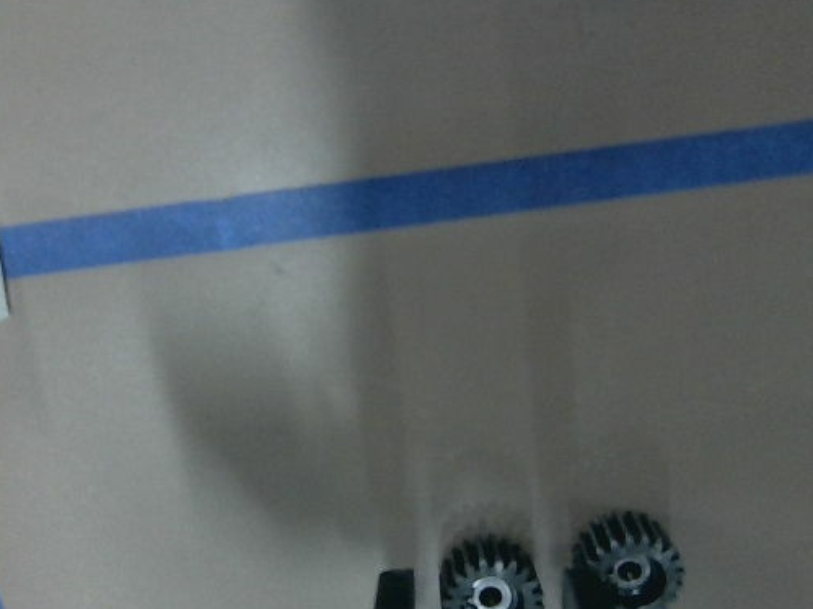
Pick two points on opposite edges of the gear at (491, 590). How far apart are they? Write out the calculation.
Actual size ≈ 2.1 cm
Endpoints: (442, 596), (539, 585)
Size in pixels = √((539 - 442)² + (596 - 585)²) = 98 px
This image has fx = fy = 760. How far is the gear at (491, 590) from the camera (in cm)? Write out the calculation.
Distance from the camera = focal length · actual size / size in pixels = 760 · 2.1 / 98 = 16.3 cm
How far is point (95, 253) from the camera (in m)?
0.145
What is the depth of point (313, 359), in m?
0.153
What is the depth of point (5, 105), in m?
0.137
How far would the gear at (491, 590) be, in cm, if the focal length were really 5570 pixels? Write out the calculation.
Distance from the camera = focal length · actual size / size in pixels = 5570 · 2.1 / 98 = 119.4 cm
